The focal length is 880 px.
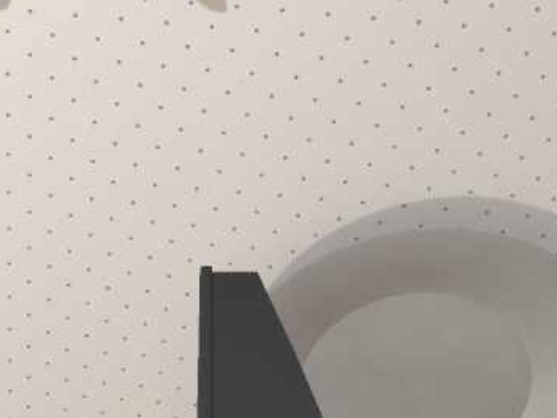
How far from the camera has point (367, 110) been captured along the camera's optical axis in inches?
14.79

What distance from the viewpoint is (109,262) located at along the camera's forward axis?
0.402 meters

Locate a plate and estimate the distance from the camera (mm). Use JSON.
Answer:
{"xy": [461, 379], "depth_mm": 440}

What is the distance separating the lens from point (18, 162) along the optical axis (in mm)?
376

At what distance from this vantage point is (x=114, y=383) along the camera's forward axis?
0.434m

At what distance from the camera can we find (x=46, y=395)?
435mm

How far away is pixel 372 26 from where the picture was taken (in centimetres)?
35.9

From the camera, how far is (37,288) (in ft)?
1.333

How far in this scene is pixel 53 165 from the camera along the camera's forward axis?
0.378 meters

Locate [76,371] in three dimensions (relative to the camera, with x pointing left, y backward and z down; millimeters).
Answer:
(99, -430, 79)
